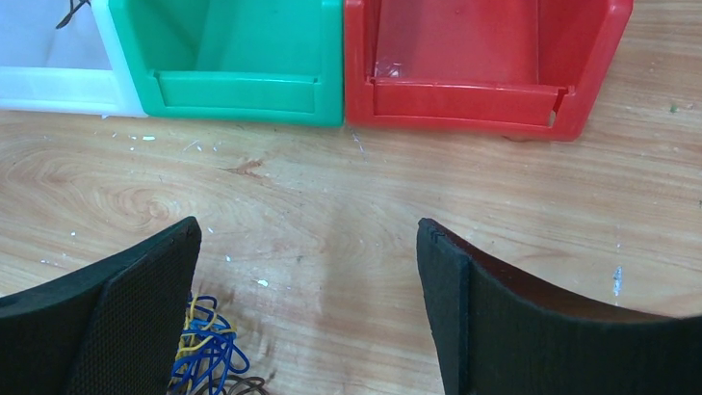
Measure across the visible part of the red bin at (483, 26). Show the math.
True span ≈ 12.0 cm
Opposite edges: (345, 43), (617, 43)
Apparent span = 617 - 345 = 272 px
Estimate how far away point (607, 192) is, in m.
0.226
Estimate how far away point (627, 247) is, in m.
0.218
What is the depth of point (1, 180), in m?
0.288
